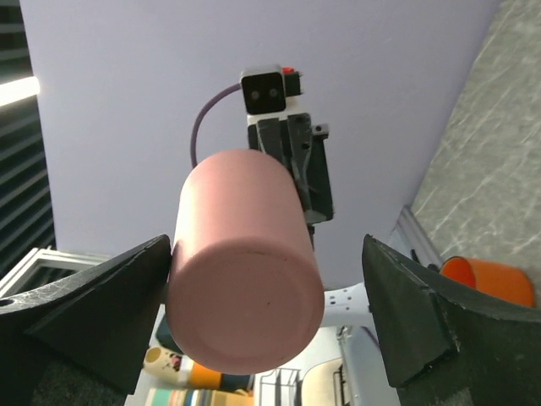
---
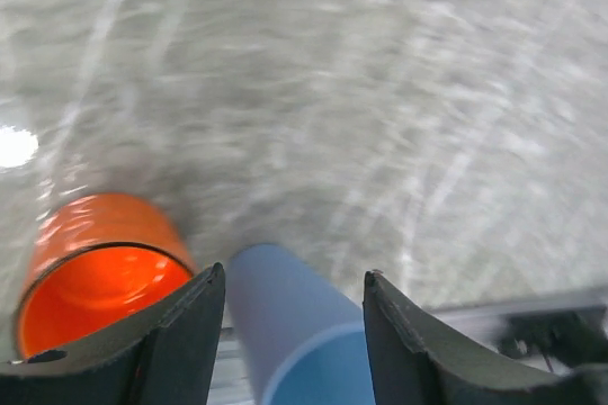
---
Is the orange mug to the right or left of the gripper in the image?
left
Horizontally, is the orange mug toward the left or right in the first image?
right
